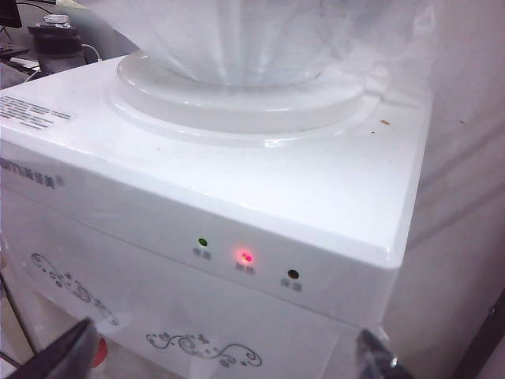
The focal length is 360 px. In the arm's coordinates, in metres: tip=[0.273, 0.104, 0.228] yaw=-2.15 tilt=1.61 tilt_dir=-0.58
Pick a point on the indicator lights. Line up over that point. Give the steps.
Indicator lights: at (246, 257)
Where the gripper would land: (225, 368)
Error right in the image ≈ 0.003 m
Error up in the image ≈ 0.068 m
Image right, in the arm's axes = (cos(yaw), sin(yaw)) = (cos(-2.15), sin(-2.15)) = (-0.547, -0.837)
Image up, in the arm's axes = (-sin(yaw), cos(yaw)) = (0.837, -0.547)
Move = error right × image right + error up × image up = 0.003 × (-0.547, -0.837) + 0.068 × (0.837, -0.547) = (0.055, -0.040) m
New position = tip + move = (0.273, 0.104) + (0.055, -0.040) = (0.328, 0.064) m
Length of the move = √(0.055² + (-0.040)²) = 0.068 m
Lined up already (within 0.02 m)? 0.068 ≥ 0.02, so no
